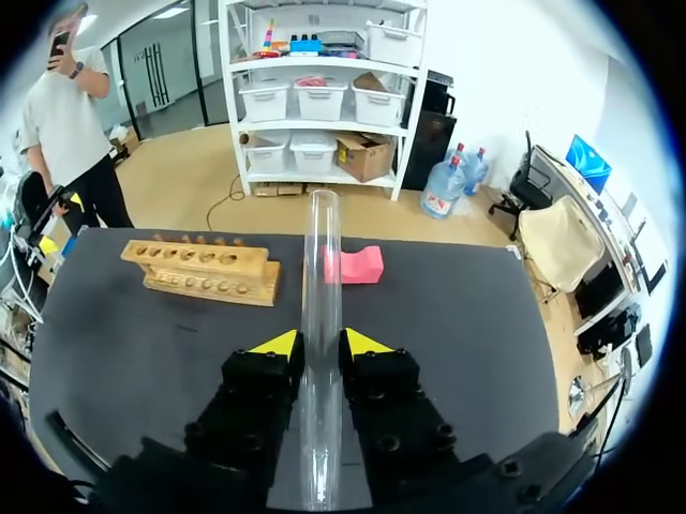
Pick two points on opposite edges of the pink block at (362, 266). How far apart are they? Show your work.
Real size ~ 5.1 cm
Edge pixels: (362, 248), (362, 284)
Size in the image = 284 - 248 = 36 px
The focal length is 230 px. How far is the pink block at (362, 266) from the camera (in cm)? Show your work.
Distance = focal length * real size / size in the image = 230 * 5.1 / 36 = 32.6 cm
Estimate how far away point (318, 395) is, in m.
0.098
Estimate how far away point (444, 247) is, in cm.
39.0
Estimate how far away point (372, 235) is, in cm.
143.5
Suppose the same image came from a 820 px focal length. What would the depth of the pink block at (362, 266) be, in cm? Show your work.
Distance = focal length * real size / size in the image = 820 * 5.1 / 36 = 116.2 cm
